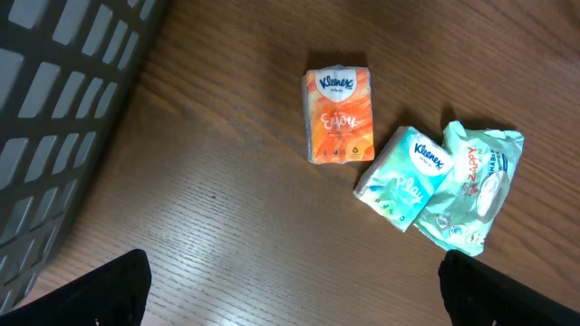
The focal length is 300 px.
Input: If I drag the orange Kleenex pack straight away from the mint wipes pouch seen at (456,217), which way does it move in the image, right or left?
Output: left
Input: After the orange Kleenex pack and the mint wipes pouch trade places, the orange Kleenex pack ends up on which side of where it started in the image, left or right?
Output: right
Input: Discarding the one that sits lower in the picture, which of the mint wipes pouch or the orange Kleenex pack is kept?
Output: the orange Kleenex pack
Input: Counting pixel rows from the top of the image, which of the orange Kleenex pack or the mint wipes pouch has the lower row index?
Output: the orange Kleenex pack
